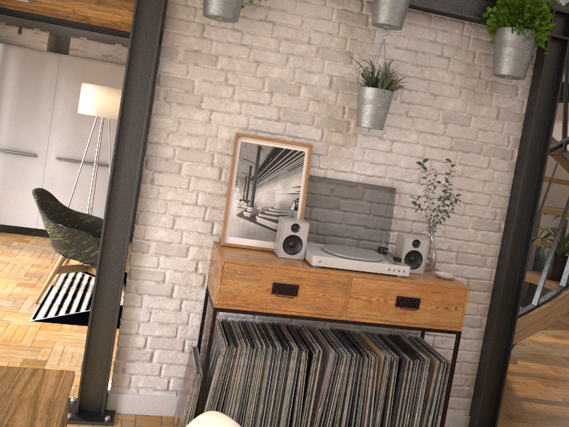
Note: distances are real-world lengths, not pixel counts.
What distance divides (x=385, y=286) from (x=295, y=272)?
0.46 meters

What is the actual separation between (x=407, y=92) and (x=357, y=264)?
1.03 metres

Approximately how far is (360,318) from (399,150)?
98 cm

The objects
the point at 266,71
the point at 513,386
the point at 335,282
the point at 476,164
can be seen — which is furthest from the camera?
the point at 513,386

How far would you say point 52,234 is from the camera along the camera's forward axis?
16.6ft

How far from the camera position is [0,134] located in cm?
714

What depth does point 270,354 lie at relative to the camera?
10.5 ft

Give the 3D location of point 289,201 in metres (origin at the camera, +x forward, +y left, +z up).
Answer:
(3.48, -0.03, 0.07)

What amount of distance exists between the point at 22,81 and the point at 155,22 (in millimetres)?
4418

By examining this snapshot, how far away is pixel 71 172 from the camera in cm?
734

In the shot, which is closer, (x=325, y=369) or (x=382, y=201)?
(x=325, y=369)

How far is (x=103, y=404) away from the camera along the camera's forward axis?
3.45 m

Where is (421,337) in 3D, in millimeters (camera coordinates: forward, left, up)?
(3792, -778, -701)

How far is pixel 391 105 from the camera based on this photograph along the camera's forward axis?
3600mm

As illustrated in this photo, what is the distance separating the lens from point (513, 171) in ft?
12.5

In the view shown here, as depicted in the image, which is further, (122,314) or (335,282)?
(122,314)

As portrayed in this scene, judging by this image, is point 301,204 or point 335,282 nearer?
point 335,282

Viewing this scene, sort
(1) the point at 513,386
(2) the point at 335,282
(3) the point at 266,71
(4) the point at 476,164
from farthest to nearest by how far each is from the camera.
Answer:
(1) the point at 513,386
(4) the point at 476,164
(3) the point at 266,71
(2) the point at 335,282

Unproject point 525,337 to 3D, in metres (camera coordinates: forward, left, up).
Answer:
(4.10, -1.49, -0.76)

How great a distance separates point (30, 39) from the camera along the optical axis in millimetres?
7094

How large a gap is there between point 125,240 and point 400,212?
4.88 ft

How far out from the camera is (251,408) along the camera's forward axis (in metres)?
3.24

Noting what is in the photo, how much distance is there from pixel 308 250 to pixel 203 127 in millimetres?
833
